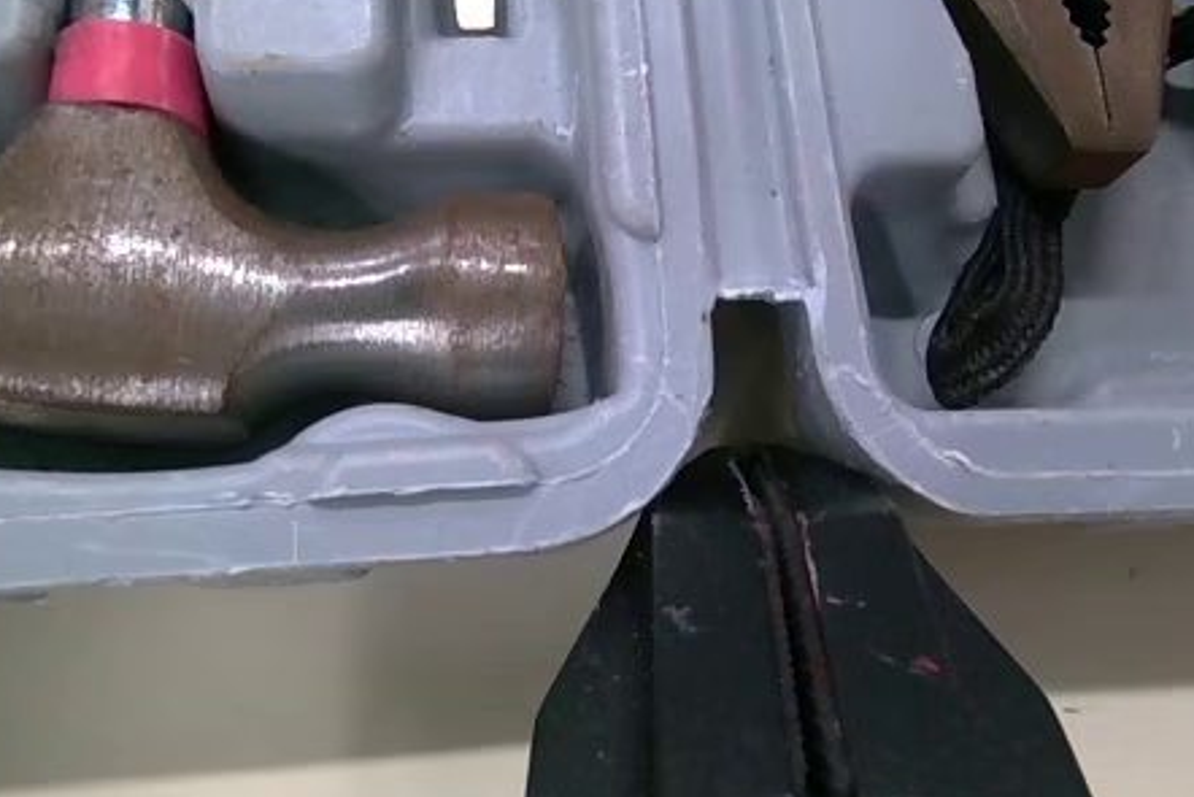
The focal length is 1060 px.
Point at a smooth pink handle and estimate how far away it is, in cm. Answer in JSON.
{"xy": [128, 63], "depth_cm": 8.9}
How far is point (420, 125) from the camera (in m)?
0.091
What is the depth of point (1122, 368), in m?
0.104
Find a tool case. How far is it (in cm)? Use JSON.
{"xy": [728, 71], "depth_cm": 9.1}
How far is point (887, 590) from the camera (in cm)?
7.1
